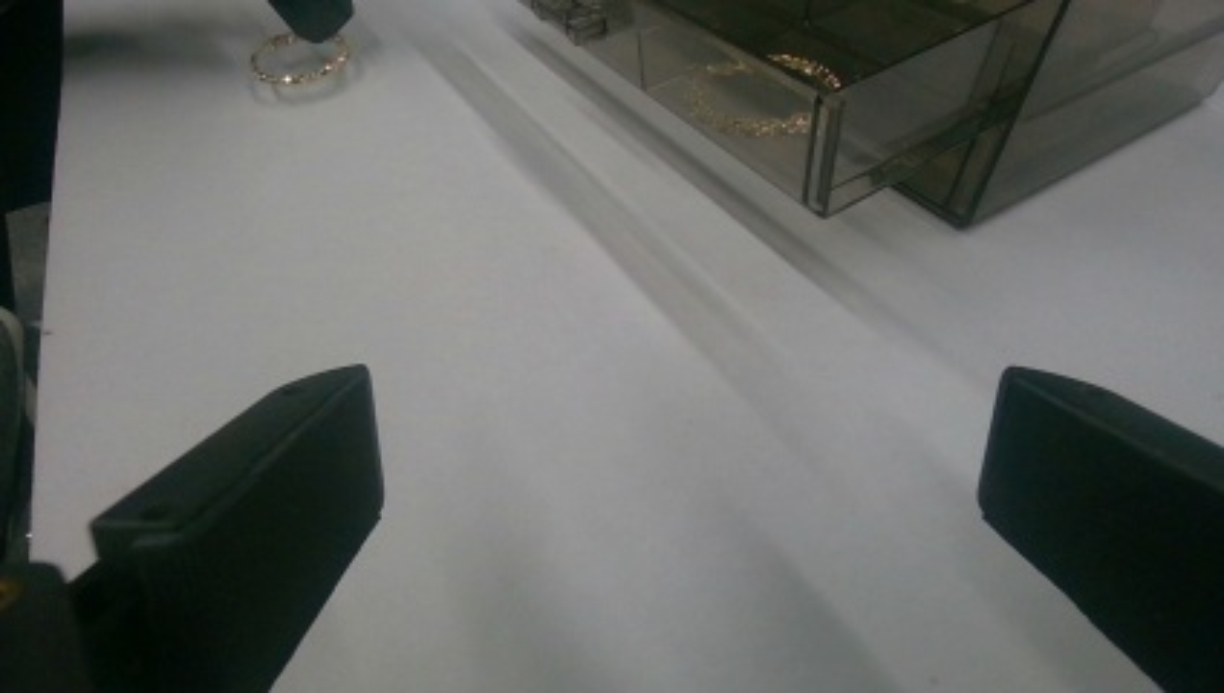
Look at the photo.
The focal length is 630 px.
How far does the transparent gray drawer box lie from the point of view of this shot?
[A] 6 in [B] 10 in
A
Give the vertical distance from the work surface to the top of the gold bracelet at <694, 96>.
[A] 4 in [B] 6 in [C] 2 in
C
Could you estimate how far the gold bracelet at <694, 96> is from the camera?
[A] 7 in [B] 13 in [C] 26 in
A
